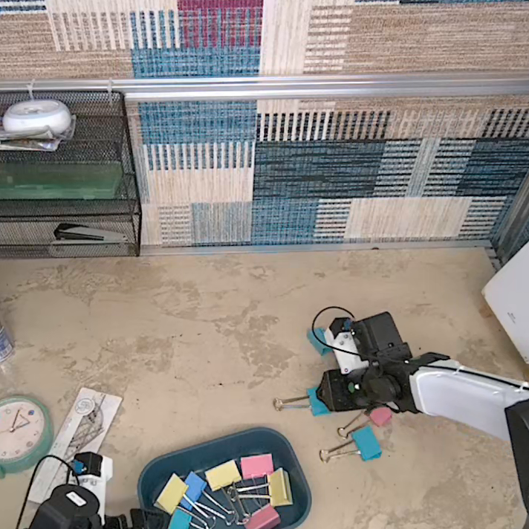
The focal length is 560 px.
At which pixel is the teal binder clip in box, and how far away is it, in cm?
(180, 521), 84.5 cm
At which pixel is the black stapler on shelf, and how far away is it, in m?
(65, 230), 1.128 m
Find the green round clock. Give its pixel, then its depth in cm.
(13, 433), 93.6 cm
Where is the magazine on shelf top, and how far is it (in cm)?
(44, 129), 80.8 cm
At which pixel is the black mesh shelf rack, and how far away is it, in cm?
(50, 174), 108.6 cm
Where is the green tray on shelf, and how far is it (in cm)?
(44, 182), 98.5 cm
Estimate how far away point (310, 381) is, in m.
1.026
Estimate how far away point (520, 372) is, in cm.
101.7
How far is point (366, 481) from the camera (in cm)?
90.7
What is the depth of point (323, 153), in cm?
109.6
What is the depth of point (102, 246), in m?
1.102
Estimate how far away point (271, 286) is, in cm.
116.5
